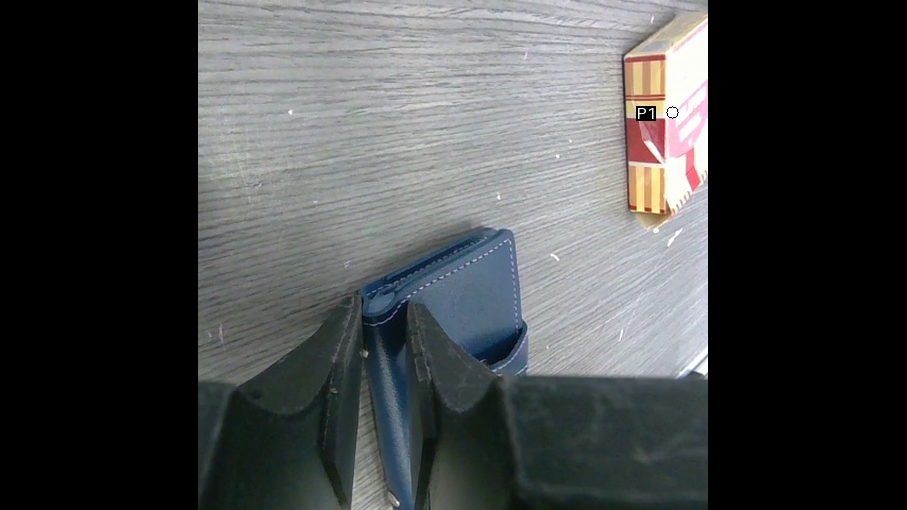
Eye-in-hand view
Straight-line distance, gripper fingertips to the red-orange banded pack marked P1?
about 19.4cm
